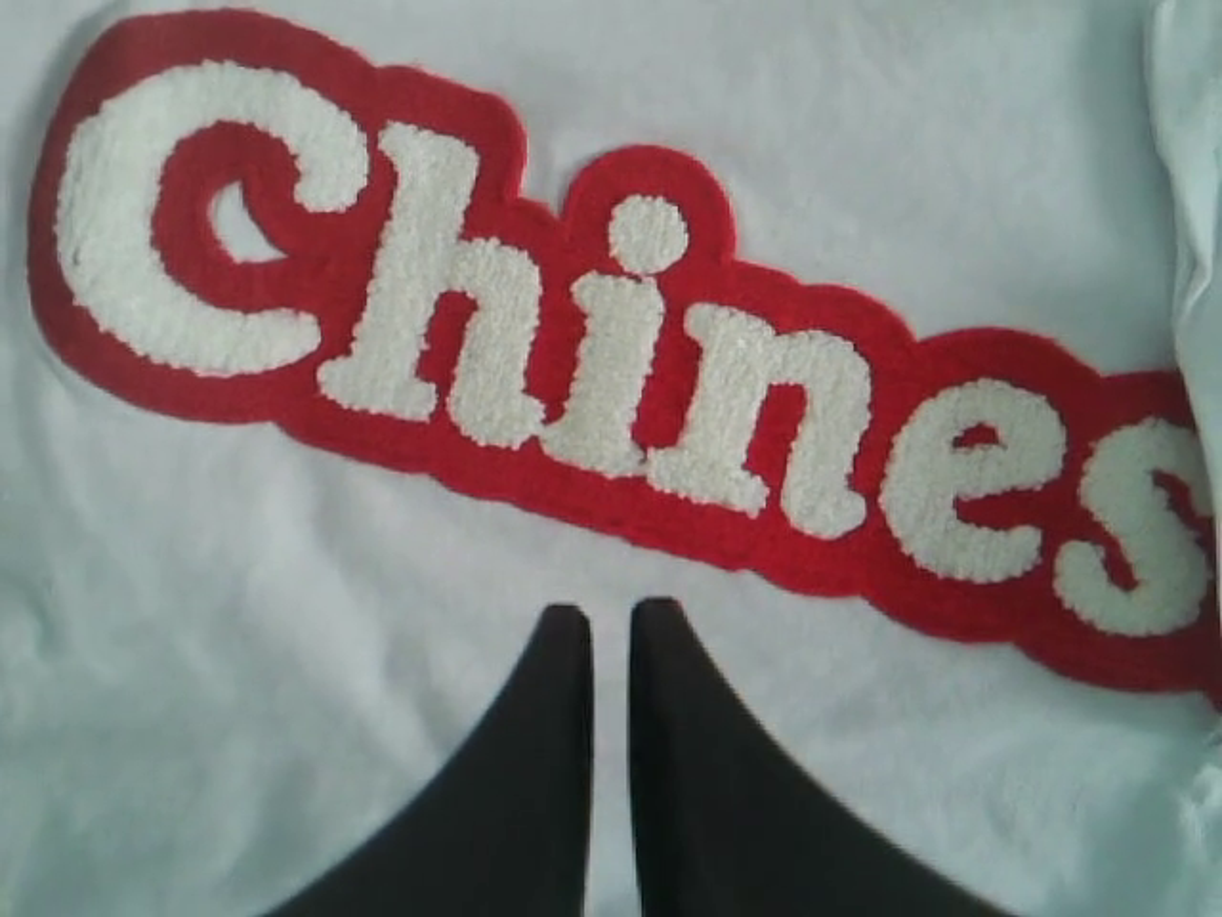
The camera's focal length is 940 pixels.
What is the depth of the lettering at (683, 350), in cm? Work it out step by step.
Physical size ≈ 25.7 cm
Opposite edges: (42, 164), (1207, 503)
Size in pixels = sqrt((1207 - 42)^2 + (503 - 164)^2) = 1213 px
Distance from the camera = focal length * physical size / size in pixels = 940 * 25.7 / 1213 = 19.9 cm
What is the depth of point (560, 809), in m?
0.074
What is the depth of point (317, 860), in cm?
20.7
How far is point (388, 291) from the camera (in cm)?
21.2
